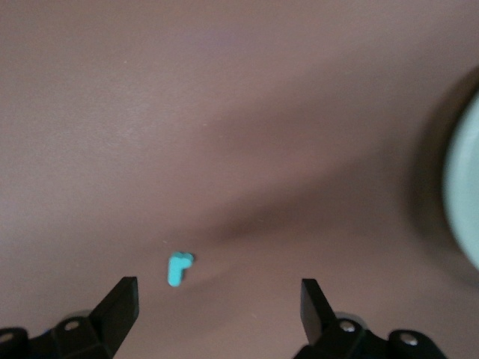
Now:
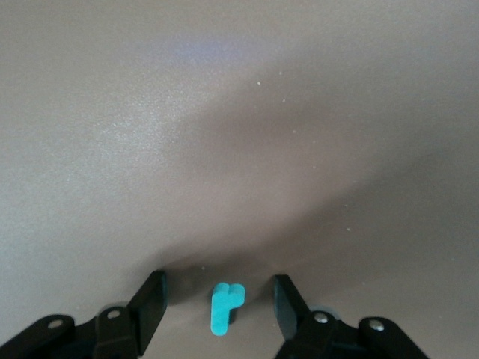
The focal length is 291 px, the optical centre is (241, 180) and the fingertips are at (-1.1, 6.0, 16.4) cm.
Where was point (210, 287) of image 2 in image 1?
[168, 254]
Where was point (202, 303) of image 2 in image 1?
[162, 264]
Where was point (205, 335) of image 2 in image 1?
[164, 285]
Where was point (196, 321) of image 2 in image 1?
[158, 276]
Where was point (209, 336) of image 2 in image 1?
[167, 286]
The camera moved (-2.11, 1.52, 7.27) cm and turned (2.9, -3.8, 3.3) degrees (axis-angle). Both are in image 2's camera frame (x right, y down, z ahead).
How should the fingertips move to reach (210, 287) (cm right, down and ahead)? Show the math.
Same point in image 1: (168, 254)
Lens distortion: small
With the camera's turn undone = (168, 254) rotated by (-2.9, 3.8, -3.3) degrees = (192, 272)
Disparity in x = 192 - 210 = -18 px
Pixels from centre = 192 - 241 = -49 px
Depth = (focal length * move right - pixels from centre * move ahead) / disparity = (291 * (-2.11) - (-49) * 7.27) / (-18) = (-614.01 - (-356.23)) / (-18) = -257.78 / (-18) = 14.3 cm
Right of the camera = (x - centre x) * depth / focal length = (210 - 241) * 14.3 / 291 = -1.5 cm
Down from the camera = (y - centre y) * depth / focal length = (287 - 180) * 14.3 / 291 = 5.3 cm
Offset = (right, down, depth) - fingertips = (-1.5, 5.3, 14.3) - (-1.1, 6.0, 16.4) = (-0.4, -0.7, -2.1) cm
Is that point where the fingertips would close? yes
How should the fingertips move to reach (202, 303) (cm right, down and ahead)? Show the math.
Same point in image 1: (162, 264)
Lens distortion: small
With the camera's turn undone = (162, 264) rotated by (-2.9, 3.8, -3.3) degrees = (187, 283)
Disparity in y = 283 - 303 = -20 px
Pixels from centre = 283 - 180 = 103 px
Depth = (focal length * move down - pixels from centre * move ahead) / disparity = (291 * 1.52 - 103 * 7.27) / (-20) = (442.32 - 748.81) / (-20) = -306.49 / (-20) = 15.3 cm
Right of the camera = (x - centre x) * depth / focal length = (202 - 241) * 15.3 / 291 = -2.1 cm
Down from the camera = (y - centre y) * depth / focal length = (303 - 180) * 15.3 / 291 = 6.5 cm
Offset = (right, down, depth) - fingertips = (-2.1, 6.5, 15.3) - (-1.1, 6.0, 16.4) = (-1.0, 0.5, -1.1) cm
Is that point where the fingertips would close? yes
